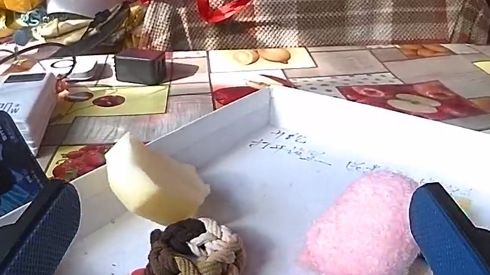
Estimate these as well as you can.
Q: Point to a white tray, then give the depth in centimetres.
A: column 392, row 120, 32.9 centimetres
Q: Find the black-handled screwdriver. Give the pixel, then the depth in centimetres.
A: The camera can't see the black-handled screwdriver from here.
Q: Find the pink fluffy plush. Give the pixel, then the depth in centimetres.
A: column 363, row 240, 20.6 centimetres
